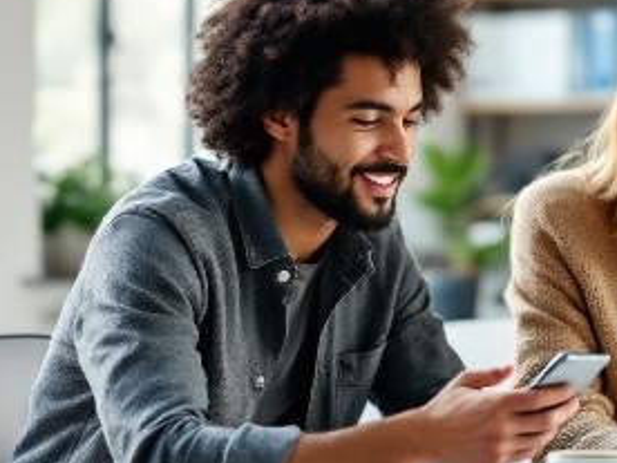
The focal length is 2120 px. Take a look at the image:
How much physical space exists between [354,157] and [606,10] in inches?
167

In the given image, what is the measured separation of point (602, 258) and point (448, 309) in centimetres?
284

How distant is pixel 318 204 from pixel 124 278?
0.30 meters

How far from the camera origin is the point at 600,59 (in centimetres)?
637

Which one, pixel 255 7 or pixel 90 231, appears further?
pixel 90 231

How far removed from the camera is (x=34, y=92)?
16.5 feet

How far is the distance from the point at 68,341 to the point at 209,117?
0.37 meters

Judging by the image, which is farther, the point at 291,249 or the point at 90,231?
the point at 90,231

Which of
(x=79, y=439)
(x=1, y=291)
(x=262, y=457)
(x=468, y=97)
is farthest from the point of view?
(x=468, y=97)

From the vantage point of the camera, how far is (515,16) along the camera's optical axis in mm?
6570

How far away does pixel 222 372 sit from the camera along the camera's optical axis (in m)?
2.25

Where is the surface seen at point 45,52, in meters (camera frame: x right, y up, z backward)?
(-0.68, 0.46, -5.55)

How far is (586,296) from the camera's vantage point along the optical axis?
2655 mm

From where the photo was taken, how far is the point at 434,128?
6538 millimetres

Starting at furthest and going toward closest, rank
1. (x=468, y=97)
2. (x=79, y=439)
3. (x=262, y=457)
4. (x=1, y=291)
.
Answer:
(x=468, y=97)
(x=1, y=291)
(x=79, y=439)
(x=262, y=457)

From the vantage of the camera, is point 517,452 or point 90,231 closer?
point 517,452

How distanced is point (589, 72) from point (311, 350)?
414 centimetres

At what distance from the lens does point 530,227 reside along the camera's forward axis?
272 centimetres

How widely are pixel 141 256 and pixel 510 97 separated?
4.50 metres

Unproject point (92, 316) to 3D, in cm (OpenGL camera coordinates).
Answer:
(-21, -8, -213)

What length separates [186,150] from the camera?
19.7 feet

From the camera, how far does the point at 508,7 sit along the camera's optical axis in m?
6.82

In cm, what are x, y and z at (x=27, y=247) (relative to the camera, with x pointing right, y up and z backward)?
(-65, -4, -501)
